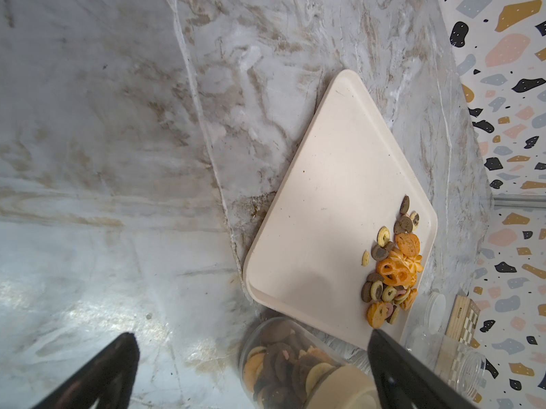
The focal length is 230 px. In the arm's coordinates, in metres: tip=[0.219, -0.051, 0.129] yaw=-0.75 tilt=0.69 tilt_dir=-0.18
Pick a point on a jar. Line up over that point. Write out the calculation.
Jar: pixel (295, 374)
Where the gripper would land: (173, 263)
Gap right in the picture ≈ 0.076 m
Gap up in the picture ≈ -0.085 m
Picture right, in the arm's axes = (cos(yaw), sin(yaw)) = (cos(-0.75), sin(-0.75)) = (0.732, -0.682)
Picture up, in the arm's axes = (-sin(yaw), cos(yaw)) = (0.682, 0.732)
Move = gap right × picture right + gap up × picture up = 0.076 × (0.732, -0.682) + (-0.085) × (0.682, 0.732) = (-0.002, -0.114) m
New position = tip + move = (0.219, -0.051) + (-0.002, -0.114) = (0.217, -0.165) m
Length of the move = √((-0.002)² + (-0.114)²) = 0.114 m
Lined up before the move (within 0.02 m)? 0.114 ≥ 0.02, so no
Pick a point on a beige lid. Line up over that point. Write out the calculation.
Beige lid: pixel (347, 391)
Where the gripper would land: (173, 263)
Gap right in the picture ≈ 0.088 m
Gap up in the picture ≈ -0.077 m
Picture right, in the arm's axes = (cos(yaw), sin(yaw)) = (cos(-0.75), sin(-0.75)) = (0.732, -0.682)
Picture up, in the arm's axes = (-sin(yaw), cos(yaw)) = (0.682, 0.732)
Move = gap right × picture right + gap up × picture up = 0.088 × (0.732, -0.682) + (-0.077) × (0.682, 0.732) = (0.012, -0.116) m
New position = tip + move = (0.219, -0.051) + (0.012, -0.116) = (0.231, -0.167) m
Length of the move = √(0.012² + (-0.116)²) = 0.117 m
Lined up before the move (within 0.02 m)? 0.117 ≥ 0.02, so no
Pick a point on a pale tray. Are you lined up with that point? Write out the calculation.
Pale tray: pixel (349, 179)
Where the gripper would land: (173, 263)
Gap right in the picture ≈ 0.225 m
Gap up in the picture ≈ 0.065 m
Picture right, in the arm's axes = (cos(yaw), sin(yaw)) = (cos(-0.75), sin(-0.75)) = (0.732, -0.682)
Picture up, in the arm's axes = (-sin(yaw), cos(yaw)) = (0.682, 0.732)
Move = gap right × picture right + gap up × picture up = 0.225 × (0.732, -0.682) + 0.065 × (0.682, 0.732) = (0.209, -0.106) m
New position = tip + move = (0.219, -0.051) + (0.209, -0.106) = (0.428, -0.157) m
Length of the move = √(0.209² + (-0.106)²) = 0.234 m
Lined up (within 0.02 m)? 0.234 ≥ 0.02, so no
